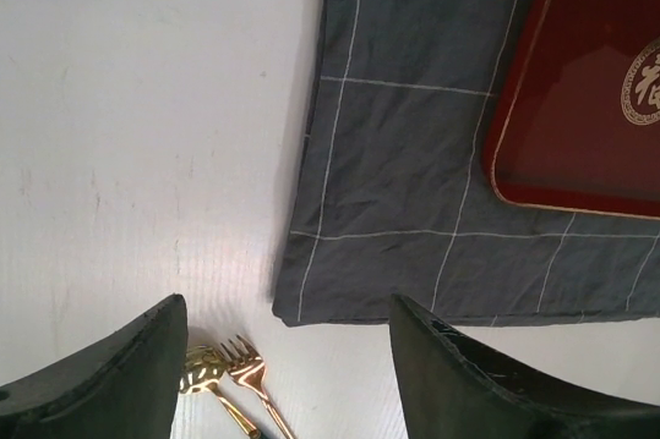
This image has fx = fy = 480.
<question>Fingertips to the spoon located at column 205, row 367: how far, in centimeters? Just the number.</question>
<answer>16</answer>
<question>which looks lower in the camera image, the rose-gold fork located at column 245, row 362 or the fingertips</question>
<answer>the rose-gold fork located at column 245, row 362</answer>
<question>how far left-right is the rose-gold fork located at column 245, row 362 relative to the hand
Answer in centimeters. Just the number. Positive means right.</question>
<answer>-3</answer>
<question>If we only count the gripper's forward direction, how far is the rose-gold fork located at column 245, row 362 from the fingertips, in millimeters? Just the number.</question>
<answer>61</answer>
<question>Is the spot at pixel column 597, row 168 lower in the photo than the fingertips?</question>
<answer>no</answer>
